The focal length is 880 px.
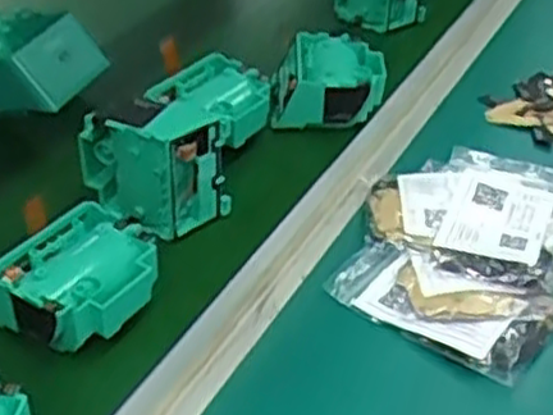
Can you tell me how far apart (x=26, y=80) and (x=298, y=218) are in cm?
20.9

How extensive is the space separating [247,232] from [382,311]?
0.407 feet

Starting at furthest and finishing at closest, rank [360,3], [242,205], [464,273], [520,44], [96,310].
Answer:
1. [520,44]
2. [360,3]
3. [242,205]
4. [464,273]
5. [96,310]

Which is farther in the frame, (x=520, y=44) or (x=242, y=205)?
(x=520, y=44)

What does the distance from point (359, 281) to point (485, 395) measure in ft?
0.321

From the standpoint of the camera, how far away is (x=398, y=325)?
1.547 ft

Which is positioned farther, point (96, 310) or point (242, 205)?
point (242, 205)

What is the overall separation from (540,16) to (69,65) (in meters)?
0.465

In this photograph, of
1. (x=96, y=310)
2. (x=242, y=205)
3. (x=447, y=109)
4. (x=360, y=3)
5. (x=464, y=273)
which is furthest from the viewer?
(x=360, y=3)

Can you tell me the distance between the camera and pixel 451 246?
510 mm

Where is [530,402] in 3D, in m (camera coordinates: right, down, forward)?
(0.130, 0.100, 0.443)

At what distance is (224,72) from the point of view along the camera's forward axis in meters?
0.606

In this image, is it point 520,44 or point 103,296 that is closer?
point 103,296

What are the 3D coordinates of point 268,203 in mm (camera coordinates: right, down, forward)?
(-5, -3, 585)

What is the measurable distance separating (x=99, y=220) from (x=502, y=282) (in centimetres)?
22.6

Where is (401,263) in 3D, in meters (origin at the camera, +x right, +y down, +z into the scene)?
(0.073, 0.032, 0.507)

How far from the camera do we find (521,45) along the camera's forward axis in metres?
0.853

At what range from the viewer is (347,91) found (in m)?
0.598

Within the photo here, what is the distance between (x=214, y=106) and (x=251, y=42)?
397 mm

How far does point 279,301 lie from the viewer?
484mm

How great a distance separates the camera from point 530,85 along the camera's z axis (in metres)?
0.659

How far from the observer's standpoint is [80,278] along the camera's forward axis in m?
0.449

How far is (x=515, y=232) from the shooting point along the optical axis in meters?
0.521
